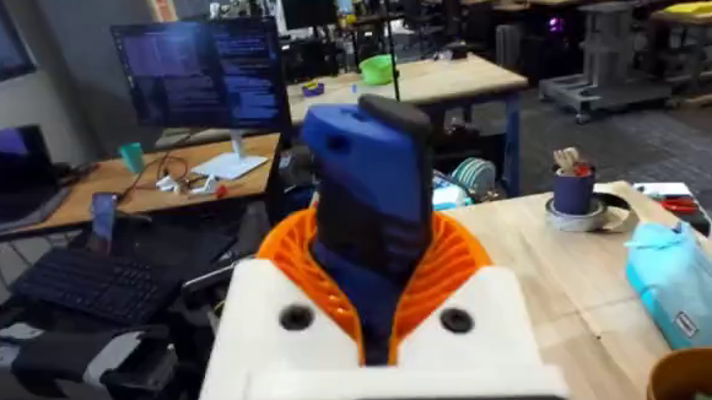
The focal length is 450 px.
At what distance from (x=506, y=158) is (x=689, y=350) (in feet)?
6.057

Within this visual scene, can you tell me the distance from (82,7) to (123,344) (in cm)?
286.8

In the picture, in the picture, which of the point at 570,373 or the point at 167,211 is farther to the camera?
the point at 167,211

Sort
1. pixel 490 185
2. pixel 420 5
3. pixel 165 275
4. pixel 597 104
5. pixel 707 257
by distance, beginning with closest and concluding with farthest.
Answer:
1. pixel 707 257
2. pixel 165 275
3. pixel 490 185
4. pixel 597 104
5. pixel 420 5

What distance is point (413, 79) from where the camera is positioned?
2368 millimetres

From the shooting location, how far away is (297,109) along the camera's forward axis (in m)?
2.011

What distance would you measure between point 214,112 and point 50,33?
192.3 cm

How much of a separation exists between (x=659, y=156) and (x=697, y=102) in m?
1.019

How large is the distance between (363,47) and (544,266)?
295.7cm

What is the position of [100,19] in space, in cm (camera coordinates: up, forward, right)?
(105.2, 262.0, -148.4)

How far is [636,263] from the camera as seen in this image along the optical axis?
2.048 ft

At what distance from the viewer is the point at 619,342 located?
1.888 ft

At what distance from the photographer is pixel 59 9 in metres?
2.580

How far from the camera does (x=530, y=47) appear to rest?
161.53 inches

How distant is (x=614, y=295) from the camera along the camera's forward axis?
0.654 m

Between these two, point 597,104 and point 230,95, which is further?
point 597,104

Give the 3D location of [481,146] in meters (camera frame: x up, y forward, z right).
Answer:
(0.261, 2.183, 0.613)

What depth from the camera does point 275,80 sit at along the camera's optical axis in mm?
1326

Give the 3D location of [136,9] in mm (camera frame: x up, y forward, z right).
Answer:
(1109, 2618, -1270)

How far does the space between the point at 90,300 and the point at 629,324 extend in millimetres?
869

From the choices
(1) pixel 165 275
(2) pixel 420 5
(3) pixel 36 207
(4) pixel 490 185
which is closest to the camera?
(1) pixel 165 275

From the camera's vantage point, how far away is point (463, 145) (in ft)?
7.099

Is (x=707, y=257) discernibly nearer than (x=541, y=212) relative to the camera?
Yes
